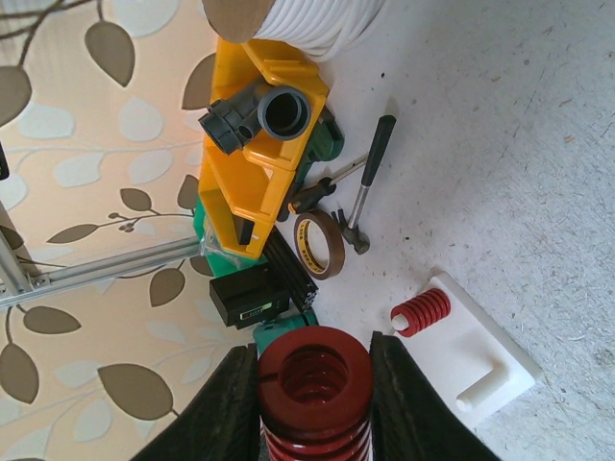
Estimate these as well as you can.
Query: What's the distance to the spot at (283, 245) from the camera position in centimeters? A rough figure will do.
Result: 63 cm
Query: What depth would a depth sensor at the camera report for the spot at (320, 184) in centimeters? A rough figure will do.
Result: 47 cm
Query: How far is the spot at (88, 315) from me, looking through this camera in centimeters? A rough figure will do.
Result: 72 cm
